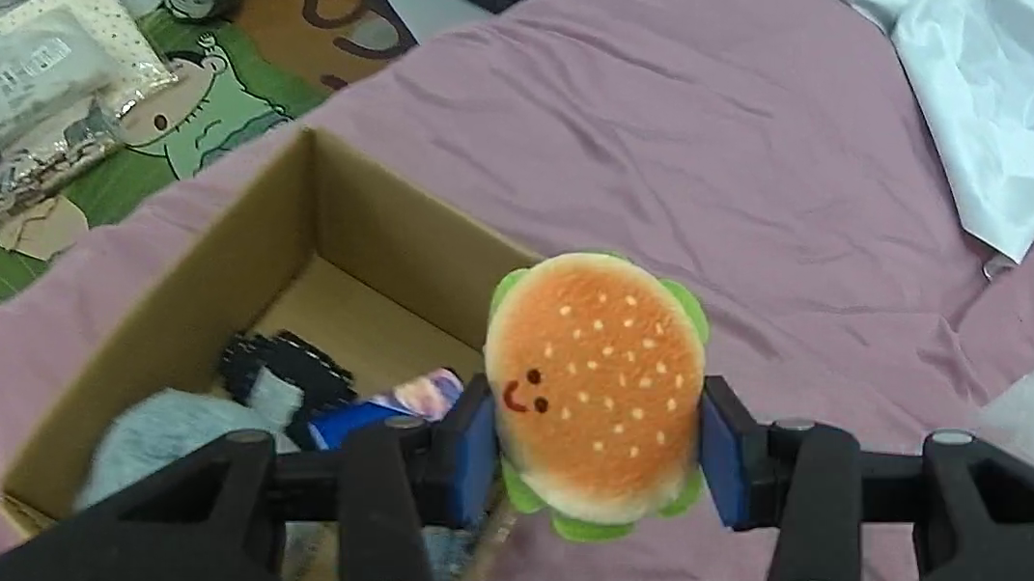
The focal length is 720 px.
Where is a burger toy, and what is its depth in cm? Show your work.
Pixel: (597, 408)
Endpoints: (492, 392), (699, 402)
Apparent size = sqrt((699 - 492)^2 + (402 - 392)^2) = 207 px
Real size ≈ 3.8 cm
Distance from the camera = focal length * real size / apparent size = 720 * 3.8 / 207 = 13.2 cm
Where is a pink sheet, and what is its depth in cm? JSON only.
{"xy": [659, 157], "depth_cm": 45.5}
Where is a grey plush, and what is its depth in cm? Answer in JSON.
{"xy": [157, 432], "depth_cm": 21.5}
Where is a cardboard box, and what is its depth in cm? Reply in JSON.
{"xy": [157, 302], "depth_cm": 22.9}
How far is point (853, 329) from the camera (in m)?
0.417
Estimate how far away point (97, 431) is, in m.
0.214
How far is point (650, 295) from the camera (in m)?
0.135
